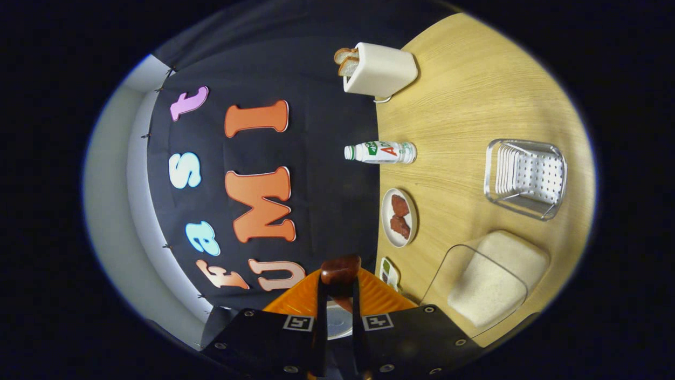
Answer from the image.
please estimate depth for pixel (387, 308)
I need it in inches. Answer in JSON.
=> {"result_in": 2.9}
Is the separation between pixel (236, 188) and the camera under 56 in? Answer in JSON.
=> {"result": true}
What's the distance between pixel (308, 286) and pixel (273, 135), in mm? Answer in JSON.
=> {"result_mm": 687}
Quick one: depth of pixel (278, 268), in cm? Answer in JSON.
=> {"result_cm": 77.5}
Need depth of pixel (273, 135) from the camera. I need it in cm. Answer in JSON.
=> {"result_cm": 65.4}
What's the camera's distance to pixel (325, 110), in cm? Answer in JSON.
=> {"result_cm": 66.8}
